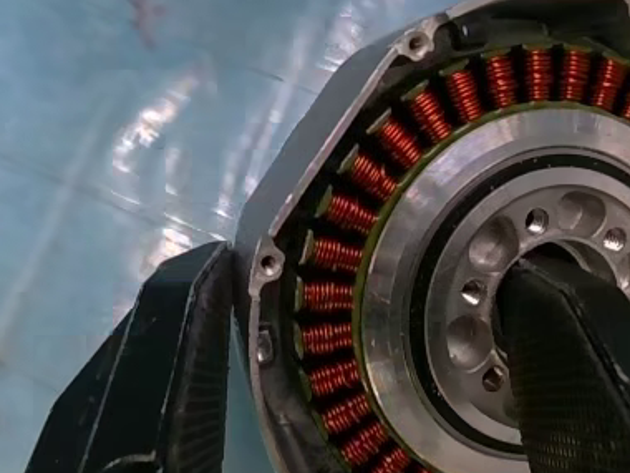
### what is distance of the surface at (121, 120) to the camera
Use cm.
14 centimetres

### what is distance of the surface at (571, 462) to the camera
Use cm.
8 centimetres

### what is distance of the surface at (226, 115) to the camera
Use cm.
14 centimetres

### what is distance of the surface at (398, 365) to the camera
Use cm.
10 centimetres

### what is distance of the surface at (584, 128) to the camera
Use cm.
10 centimetres

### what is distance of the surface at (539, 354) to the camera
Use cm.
9 centimetres

